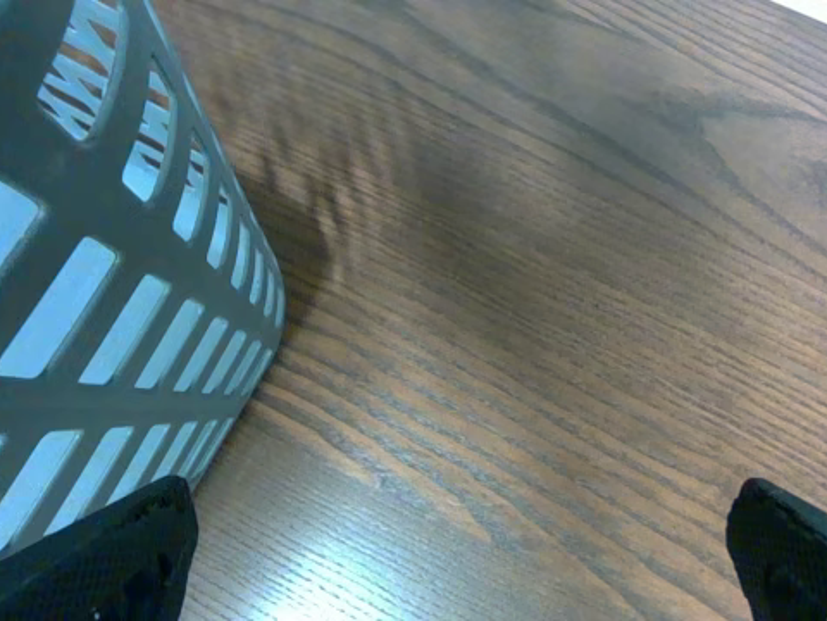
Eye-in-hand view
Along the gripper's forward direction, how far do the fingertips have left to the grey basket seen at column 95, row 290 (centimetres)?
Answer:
~1.9 centimetres
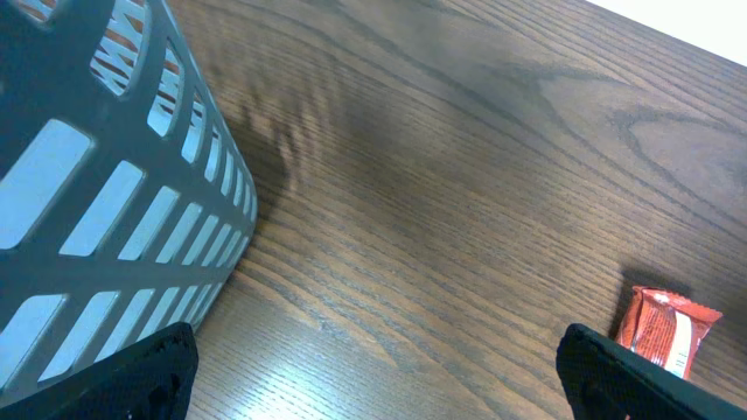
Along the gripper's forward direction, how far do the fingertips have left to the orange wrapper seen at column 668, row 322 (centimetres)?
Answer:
~11.7 centimetres
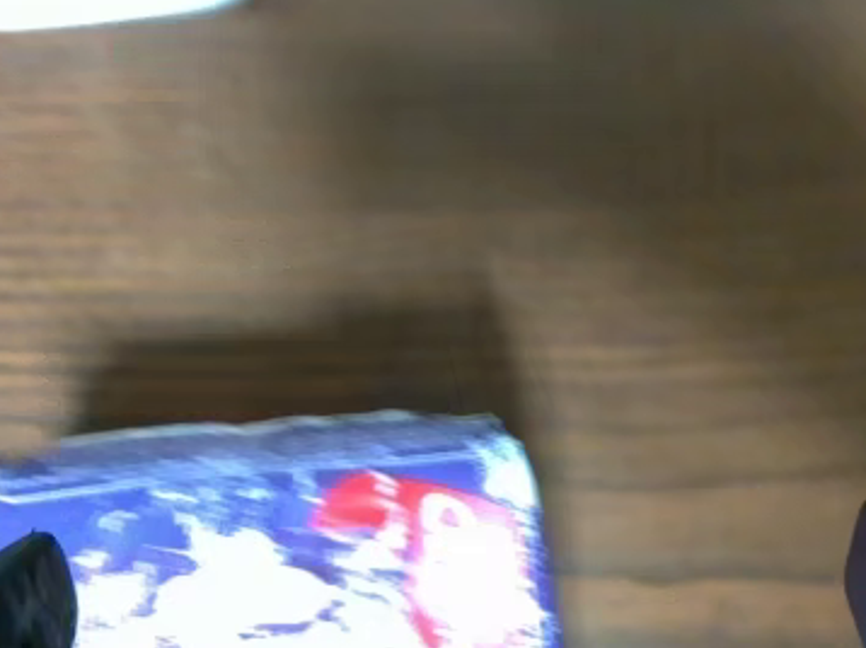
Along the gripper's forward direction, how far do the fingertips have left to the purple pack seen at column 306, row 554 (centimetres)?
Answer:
~5.0 centimetres
